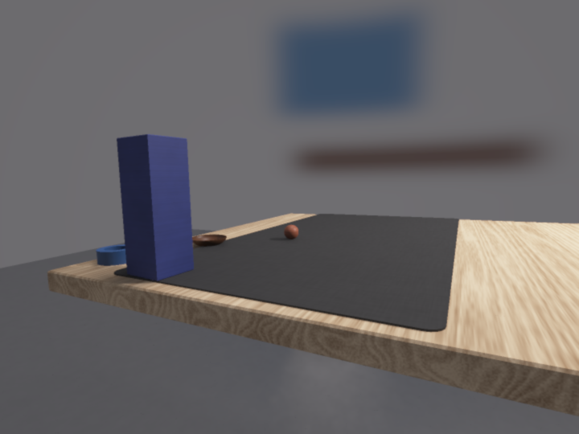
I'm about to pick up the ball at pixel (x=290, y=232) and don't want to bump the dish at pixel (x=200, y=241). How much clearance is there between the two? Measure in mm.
about 102 mm
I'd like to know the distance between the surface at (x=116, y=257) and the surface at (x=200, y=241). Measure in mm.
about 130 mm
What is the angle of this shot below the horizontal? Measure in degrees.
about 7°
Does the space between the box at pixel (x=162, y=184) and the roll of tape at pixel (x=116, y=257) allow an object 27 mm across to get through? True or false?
true
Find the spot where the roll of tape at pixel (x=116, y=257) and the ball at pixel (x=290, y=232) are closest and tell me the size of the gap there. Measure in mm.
about 243 mm
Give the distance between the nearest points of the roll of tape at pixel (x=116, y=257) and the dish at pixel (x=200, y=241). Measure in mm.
about 91 mm
